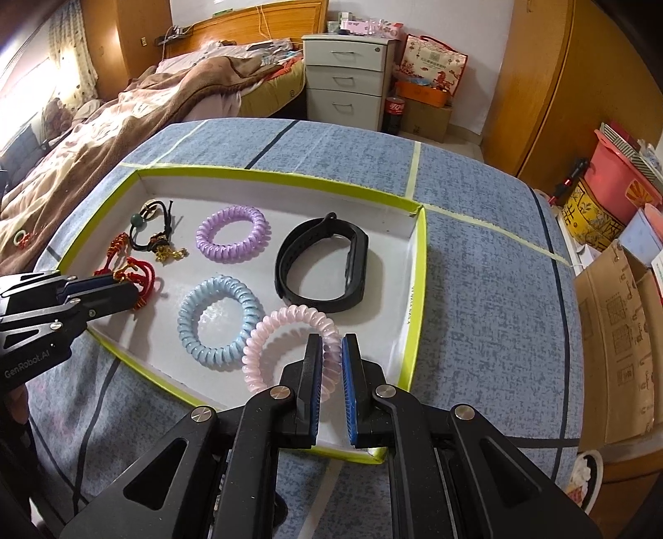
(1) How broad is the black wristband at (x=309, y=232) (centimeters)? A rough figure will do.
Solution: 5 cm
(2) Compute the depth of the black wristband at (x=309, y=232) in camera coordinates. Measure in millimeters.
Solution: 158 mm
